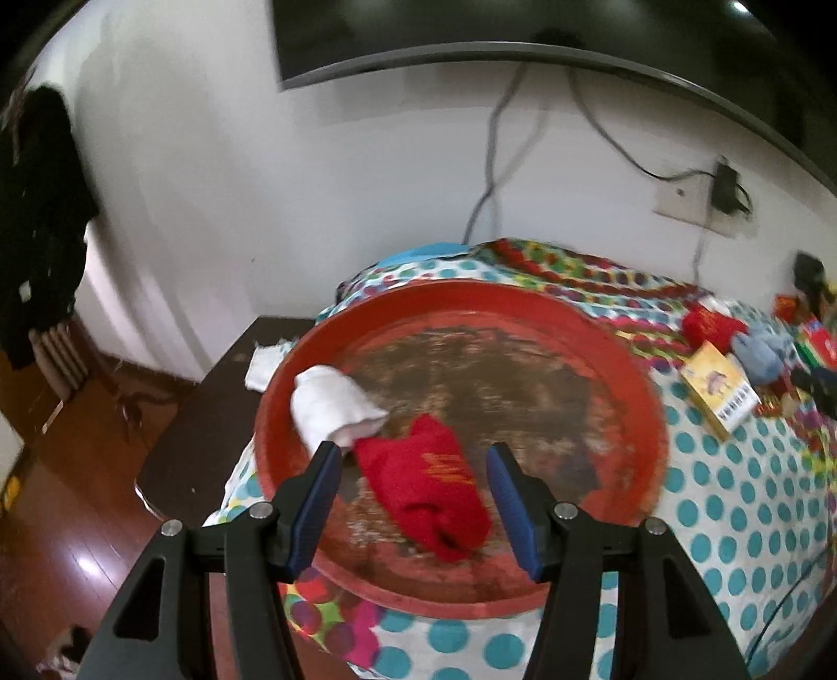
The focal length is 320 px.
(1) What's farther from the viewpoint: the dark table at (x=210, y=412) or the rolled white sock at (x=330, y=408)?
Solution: The dark table, it's more distant.
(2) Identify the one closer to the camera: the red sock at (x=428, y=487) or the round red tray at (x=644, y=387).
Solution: The red sock, it seems.
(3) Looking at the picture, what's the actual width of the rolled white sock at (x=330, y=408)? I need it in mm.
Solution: About 61 mm across.
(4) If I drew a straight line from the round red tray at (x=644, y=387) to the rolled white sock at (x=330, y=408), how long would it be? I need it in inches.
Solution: Around 9.9 in.
